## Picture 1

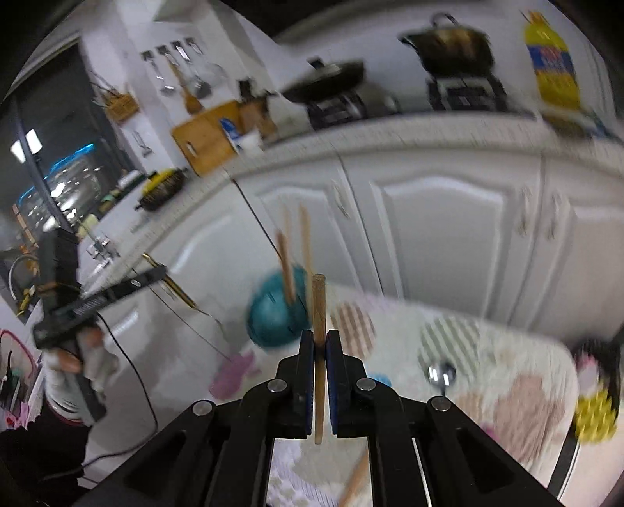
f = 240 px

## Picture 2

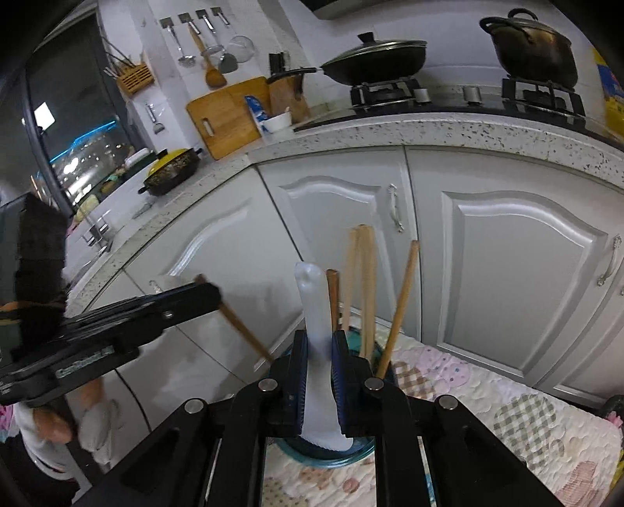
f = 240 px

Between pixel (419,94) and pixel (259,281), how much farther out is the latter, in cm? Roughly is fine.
45

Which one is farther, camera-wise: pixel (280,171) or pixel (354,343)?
pixel (280,171)

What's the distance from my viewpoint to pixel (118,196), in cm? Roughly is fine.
75

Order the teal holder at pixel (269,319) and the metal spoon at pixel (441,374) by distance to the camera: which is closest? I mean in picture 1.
metal spoon

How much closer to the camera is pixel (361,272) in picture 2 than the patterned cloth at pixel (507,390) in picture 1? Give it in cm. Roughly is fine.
5

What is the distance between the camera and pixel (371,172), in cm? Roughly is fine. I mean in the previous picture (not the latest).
50

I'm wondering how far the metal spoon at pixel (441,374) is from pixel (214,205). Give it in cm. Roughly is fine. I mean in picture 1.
80

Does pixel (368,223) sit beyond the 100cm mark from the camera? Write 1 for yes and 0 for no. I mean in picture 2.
0

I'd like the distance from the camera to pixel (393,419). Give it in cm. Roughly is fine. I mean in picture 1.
6

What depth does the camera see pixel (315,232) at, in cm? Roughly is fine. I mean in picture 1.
77

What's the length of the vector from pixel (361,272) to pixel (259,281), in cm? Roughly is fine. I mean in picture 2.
64

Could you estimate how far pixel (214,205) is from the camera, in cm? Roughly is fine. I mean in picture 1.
75

